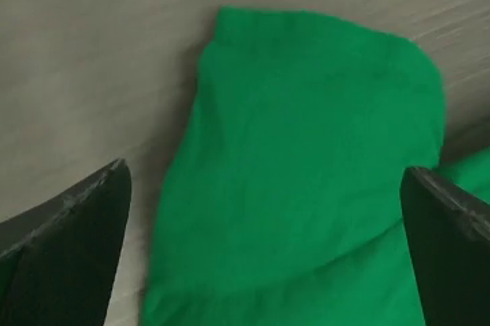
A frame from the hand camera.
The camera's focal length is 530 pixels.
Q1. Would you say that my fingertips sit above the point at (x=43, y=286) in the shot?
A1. Yes.

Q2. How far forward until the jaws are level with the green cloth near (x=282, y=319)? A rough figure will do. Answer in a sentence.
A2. Measured along the approach axis, the fingertips are short of the green cloth near (x=282, y=319) by 2 centimeters.

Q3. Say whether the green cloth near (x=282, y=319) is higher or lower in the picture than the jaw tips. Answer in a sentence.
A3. In the picture, the green cloth near (x=282, y=319) appears lower than the jaw tips.

